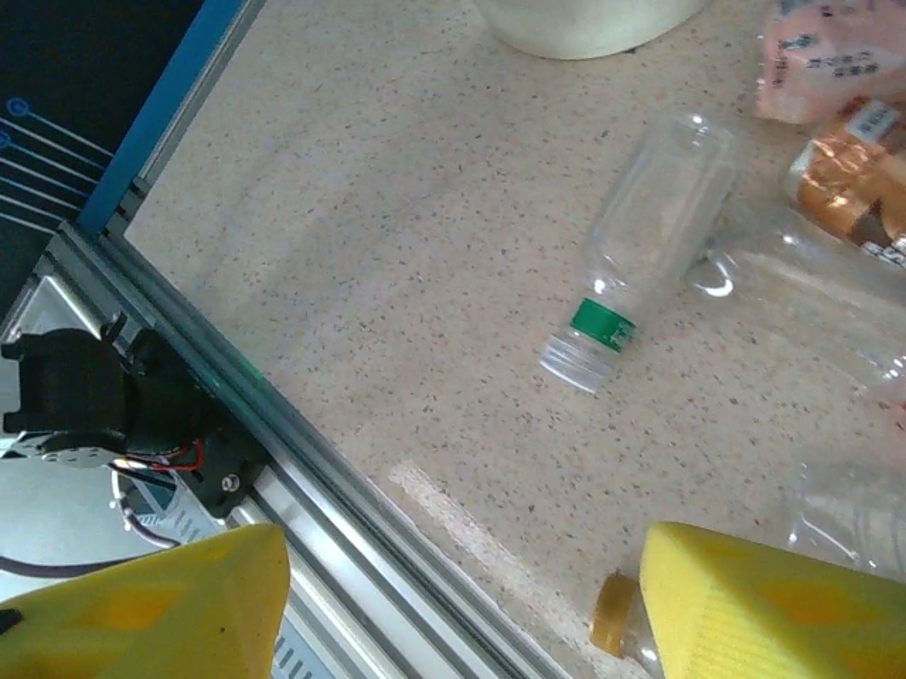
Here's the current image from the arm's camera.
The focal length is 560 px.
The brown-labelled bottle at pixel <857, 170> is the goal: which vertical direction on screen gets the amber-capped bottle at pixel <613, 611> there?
Up
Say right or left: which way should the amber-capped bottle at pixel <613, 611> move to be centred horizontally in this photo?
Left
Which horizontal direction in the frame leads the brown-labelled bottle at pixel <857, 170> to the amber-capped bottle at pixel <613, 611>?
Left
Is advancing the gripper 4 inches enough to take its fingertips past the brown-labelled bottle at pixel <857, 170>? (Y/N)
N
